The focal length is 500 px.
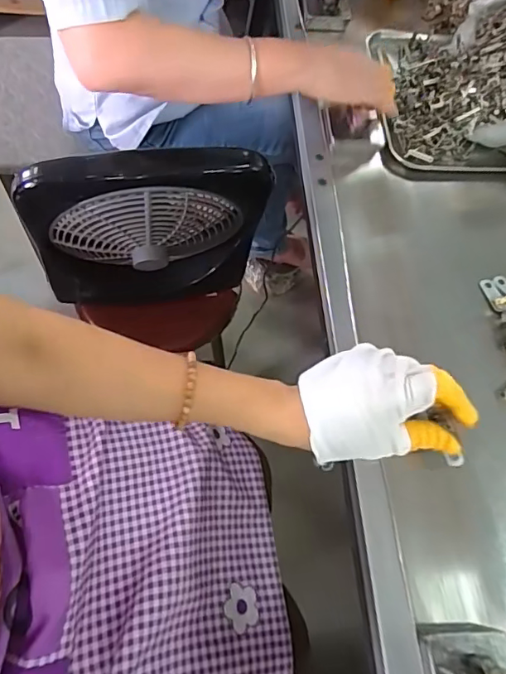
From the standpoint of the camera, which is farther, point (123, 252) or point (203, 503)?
point (123, 252)

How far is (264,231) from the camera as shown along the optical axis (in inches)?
41.63

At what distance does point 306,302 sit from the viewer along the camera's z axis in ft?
4.64

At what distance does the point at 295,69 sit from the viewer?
437 millimetres

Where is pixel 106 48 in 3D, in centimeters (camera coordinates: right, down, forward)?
(-12.5, -24.7, 37.8)

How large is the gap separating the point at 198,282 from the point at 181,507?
0.35m

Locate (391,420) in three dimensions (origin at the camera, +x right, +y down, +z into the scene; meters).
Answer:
(0.093, 0.053, 0.388)

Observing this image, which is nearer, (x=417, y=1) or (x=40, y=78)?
(x=417, y=1)

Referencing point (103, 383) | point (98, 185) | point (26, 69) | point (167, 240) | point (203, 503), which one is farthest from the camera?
point (26, 69)

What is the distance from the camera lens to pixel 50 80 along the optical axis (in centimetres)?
78.4

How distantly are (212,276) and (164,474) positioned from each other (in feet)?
1.06

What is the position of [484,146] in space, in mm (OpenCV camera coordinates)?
(244, -211, 555)

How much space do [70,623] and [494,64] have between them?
716mm

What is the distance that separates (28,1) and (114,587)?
5.500ft

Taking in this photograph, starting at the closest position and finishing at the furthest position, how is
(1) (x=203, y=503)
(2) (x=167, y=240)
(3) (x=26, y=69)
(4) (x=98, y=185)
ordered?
(4) (x=98, y=185) → (1) (x=203, y=503) → (2) (x=167, y=240) → (3) (x=26, y=69)

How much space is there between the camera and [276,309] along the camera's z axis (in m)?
1.30

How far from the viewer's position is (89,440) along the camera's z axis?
1.642 feet

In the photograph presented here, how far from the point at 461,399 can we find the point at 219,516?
0.29 meters

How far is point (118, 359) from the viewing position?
0.37 m

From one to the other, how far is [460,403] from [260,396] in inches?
5.49

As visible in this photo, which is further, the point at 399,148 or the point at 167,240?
the point at 167,240

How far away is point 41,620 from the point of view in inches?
16.13

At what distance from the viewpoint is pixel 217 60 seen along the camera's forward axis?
15.81 inches
